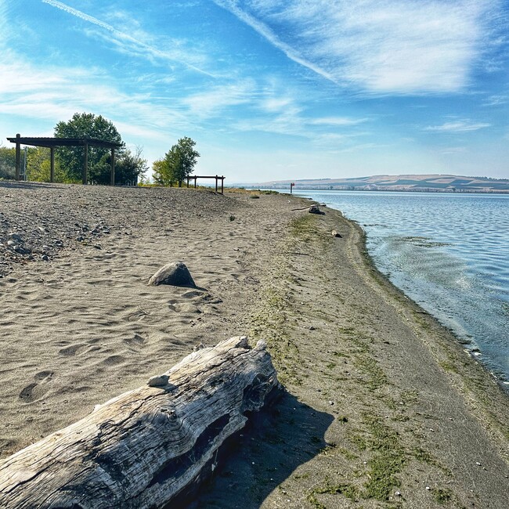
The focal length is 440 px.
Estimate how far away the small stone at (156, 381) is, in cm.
368.2
